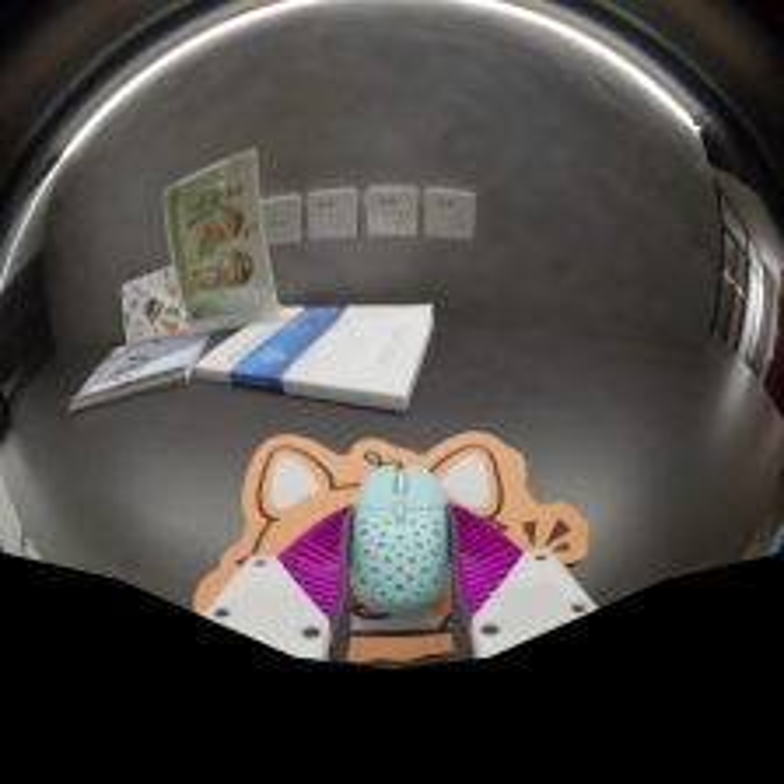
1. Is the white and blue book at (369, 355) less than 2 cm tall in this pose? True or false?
False
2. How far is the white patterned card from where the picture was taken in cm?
49.5 cm
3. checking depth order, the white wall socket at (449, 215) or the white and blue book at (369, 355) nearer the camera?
The white and blue book
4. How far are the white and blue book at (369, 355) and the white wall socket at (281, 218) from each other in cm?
33.2 cm
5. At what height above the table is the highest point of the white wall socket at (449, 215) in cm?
22.6 cm
